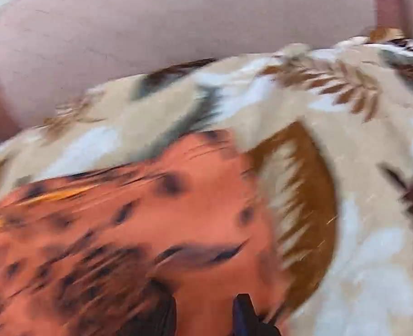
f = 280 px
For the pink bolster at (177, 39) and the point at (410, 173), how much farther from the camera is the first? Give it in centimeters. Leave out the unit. 19.8
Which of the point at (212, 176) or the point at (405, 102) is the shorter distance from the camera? point at (212, 176)
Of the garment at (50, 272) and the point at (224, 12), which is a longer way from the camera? point at (224, 12)
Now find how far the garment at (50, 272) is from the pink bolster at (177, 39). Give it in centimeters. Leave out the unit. 34.6
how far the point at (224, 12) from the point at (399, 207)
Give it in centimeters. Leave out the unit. 34.7
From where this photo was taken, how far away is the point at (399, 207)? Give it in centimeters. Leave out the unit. 16.7
